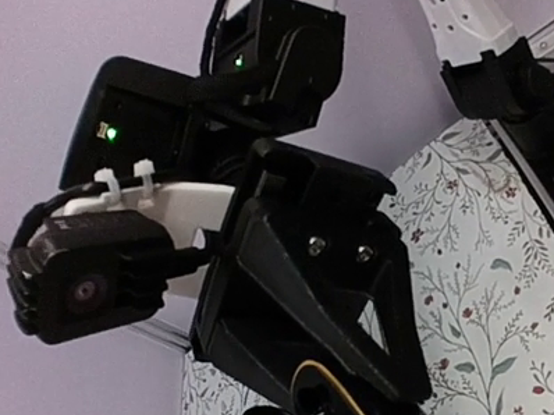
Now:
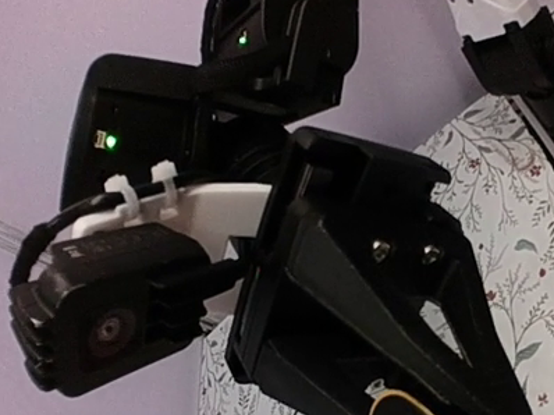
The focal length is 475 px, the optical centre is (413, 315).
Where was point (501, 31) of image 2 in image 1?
[478, 58]
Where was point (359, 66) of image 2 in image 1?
[342, 91]
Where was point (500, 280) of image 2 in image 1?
[476, 298]
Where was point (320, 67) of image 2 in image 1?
moved
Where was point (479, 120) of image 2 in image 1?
[457, 142]
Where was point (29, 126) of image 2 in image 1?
[18, 140]
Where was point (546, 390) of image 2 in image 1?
[521, 403]
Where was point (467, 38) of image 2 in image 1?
[446, 63]
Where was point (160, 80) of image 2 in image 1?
moved
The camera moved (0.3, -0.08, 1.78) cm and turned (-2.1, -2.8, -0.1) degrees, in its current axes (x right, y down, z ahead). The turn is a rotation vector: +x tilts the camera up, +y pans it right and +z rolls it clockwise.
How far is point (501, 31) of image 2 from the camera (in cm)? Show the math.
Same point in image 1: (478, 58)
Lens distortion: too large to triangulate
Estimated depth ~ 33.9 cm
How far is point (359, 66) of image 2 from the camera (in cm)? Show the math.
Same point in image 1: (342, 91)
Lens distortion: too large to triangulate
Estimated depth ~ 56.2 cm
